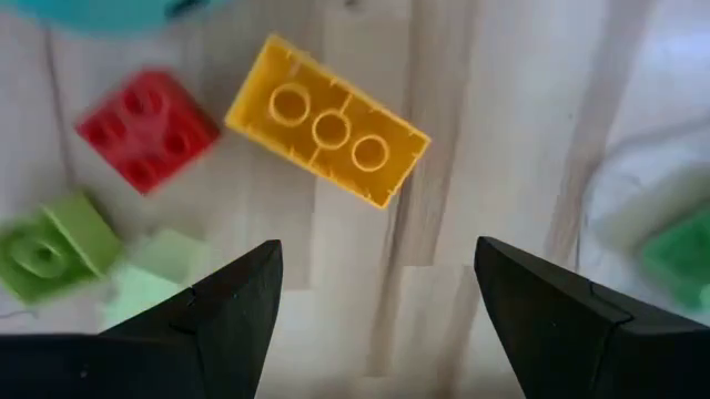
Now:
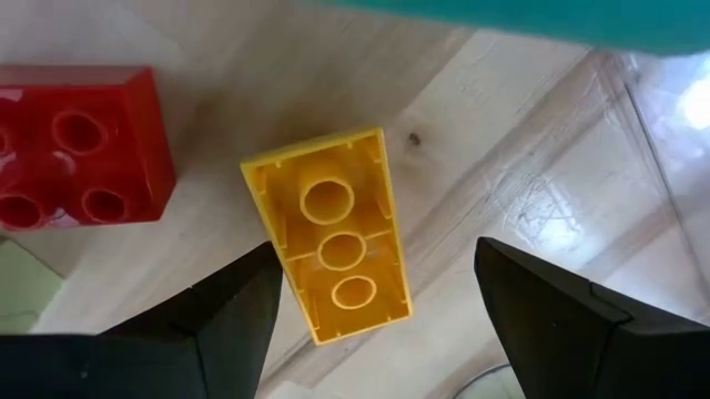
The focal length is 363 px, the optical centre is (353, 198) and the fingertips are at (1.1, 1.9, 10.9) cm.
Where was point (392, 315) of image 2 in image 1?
[414, 150]
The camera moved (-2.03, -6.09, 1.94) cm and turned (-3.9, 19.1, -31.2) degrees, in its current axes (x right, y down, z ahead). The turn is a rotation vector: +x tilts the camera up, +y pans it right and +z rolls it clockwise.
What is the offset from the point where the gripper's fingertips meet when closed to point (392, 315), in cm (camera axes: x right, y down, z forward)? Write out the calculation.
In image 1: (414, 150)
Lens distortion: small
With the camera's turn undone = (414, 150) rotated by (3.9, -19.1, 31.2) degrees = (321, 133)
Parallax in y = 133 - 315 = -182 px
Pixels from centre = 133 - 198 = -65 px
Depth = (focal length × move down - pixels from centre × move ahead) / parallax = (363 × (-6.09) - (-65) × 1.94) / (-182) = (-2210.67 - (-126.1)) / (-182) = -2084.57 / (-182) = 11.5 cm
Right of the camera = (x - centre x) × depth / focal length = (392 - 353) × 11.5 / 363 = 1.2 cm
Down from the camera = (y - centre y) × depth / focal length = (315 - 198) × 11.5 / 363 = 3.7 cm
Offset = (right, down, depth) - fingertips = (1.2, 3.7, 11.5) - (1.1, 1.9, 10.9) = (0.1, 1.8, 0.6) cm
Between the fingers? no
